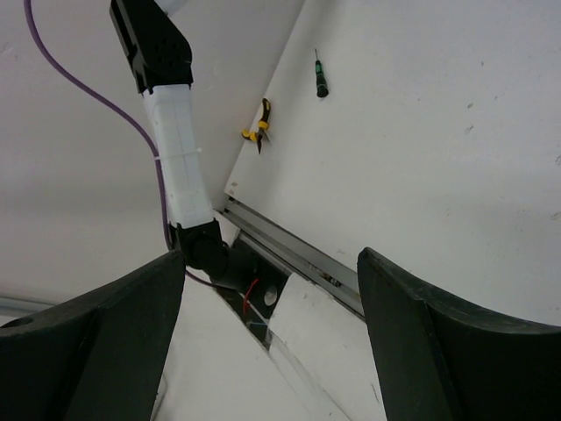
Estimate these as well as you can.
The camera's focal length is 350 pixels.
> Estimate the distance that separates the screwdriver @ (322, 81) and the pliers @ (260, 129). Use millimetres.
178
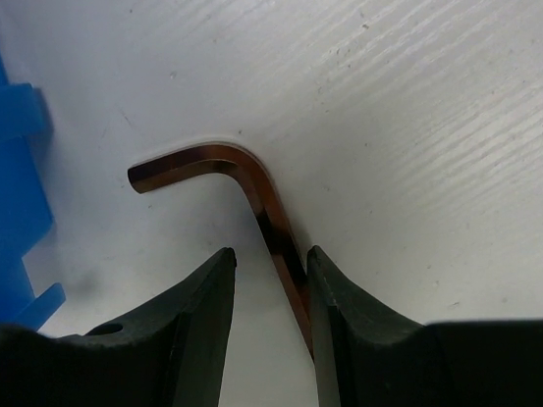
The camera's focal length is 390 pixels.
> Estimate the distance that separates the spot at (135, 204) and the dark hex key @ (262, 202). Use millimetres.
49
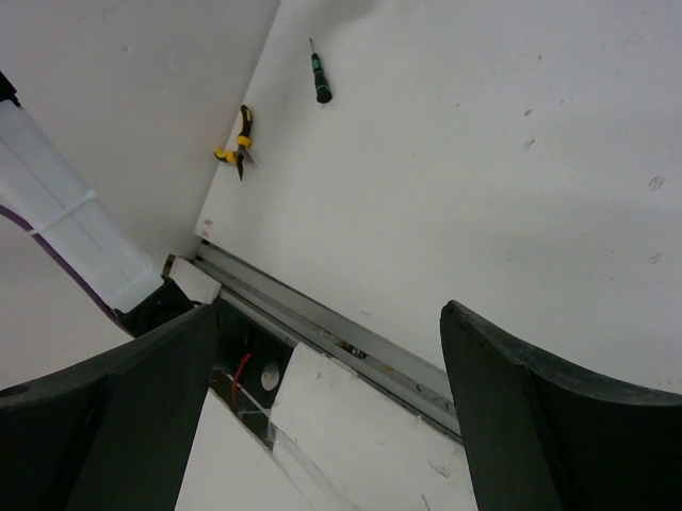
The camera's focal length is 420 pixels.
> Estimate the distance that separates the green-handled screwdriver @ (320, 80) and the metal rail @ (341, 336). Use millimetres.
326
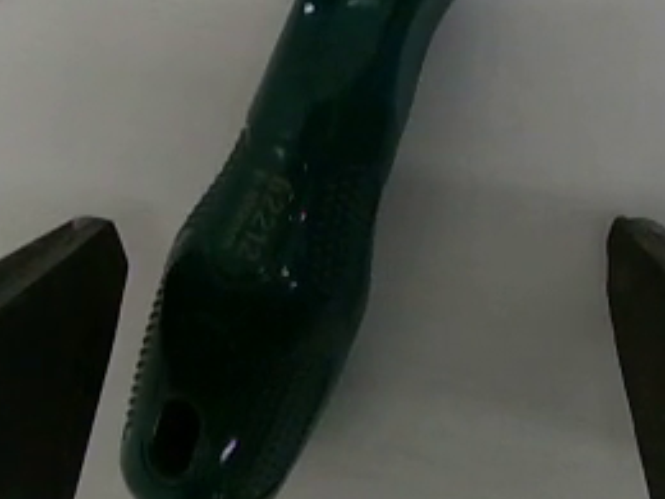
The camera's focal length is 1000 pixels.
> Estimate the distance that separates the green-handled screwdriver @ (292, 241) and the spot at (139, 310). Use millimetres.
53
